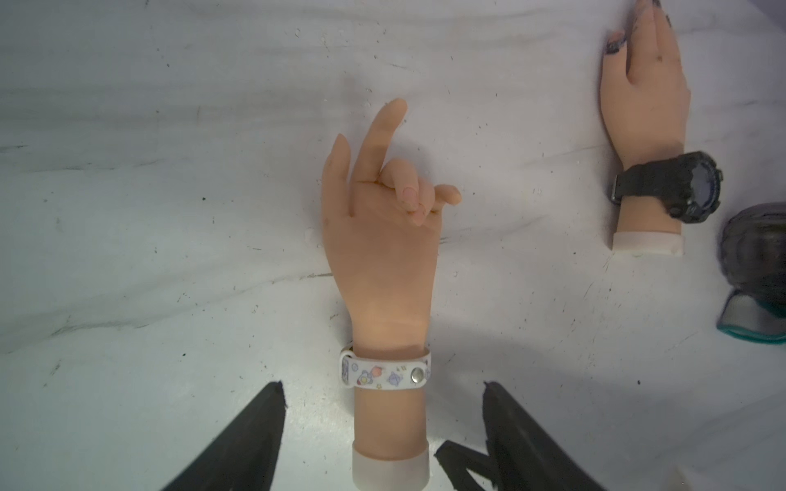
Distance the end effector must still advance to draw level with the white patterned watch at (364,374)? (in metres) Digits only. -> 0.052
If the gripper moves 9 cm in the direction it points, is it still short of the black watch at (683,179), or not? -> yep
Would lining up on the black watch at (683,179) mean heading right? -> yep
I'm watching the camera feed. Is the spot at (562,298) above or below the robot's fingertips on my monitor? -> above
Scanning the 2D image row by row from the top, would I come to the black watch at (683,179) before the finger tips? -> yep
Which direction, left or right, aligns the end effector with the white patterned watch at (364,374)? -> left
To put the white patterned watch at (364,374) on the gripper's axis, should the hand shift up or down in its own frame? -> down
